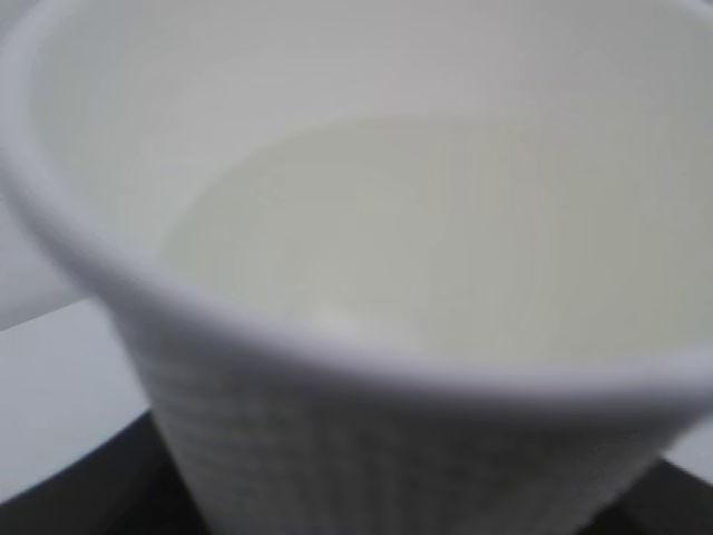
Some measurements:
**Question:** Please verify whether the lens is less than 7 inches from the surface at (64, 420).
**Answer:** No

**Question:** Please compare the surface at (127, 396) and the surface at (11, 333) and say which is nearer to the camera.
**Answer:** The surface at (127, 396)

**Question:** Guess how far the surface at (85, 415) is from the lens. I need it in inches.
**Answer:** Around 12.5 inches

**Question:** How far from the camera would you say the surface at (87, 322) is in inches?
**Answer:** Around 15.3 inches

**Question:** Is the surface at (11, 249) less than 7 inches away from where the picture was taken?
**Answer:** No

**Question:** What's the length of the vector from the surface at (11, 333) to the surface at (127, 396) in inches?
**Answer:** Around 4.7 inches

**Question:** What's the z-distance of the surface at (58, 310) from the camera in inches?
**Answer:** Around 15.7 inches

